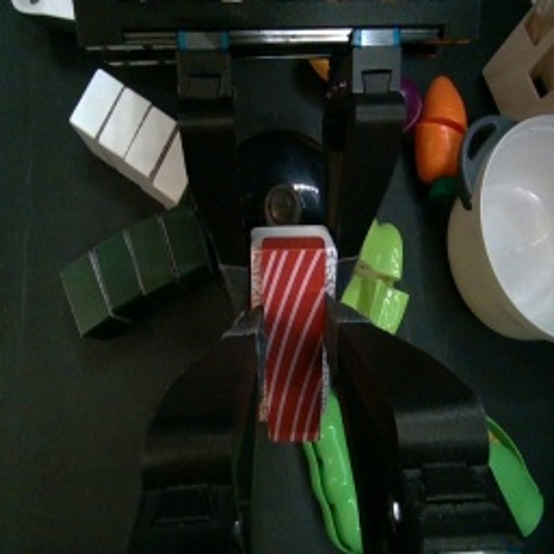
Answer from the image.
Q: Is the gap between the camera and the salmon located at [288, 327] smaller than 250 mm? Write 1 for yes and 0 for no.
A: 1
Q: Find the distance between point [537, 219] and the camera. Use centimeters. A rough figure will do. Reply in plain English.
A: Relative to the camera, point [537, 219] sits at a depth of 26 cm.
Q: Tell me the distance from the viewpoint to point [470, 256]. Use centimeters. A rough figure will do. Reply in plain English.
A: Point [470, 256] lies at roughly 22 cm from the camera.
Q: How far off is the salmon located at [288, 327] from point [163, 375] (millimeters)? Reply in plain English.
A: A string stretched from point [163, 375] to the salmon located at [288, 327] would measure 139 mm.
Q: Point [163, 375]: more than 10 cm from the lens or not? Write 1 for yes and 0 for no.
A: 1
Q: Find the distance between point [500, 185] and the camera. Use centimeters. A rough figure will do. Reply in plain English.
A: Point [500, 185] has a depth from the camera of 26 cm.
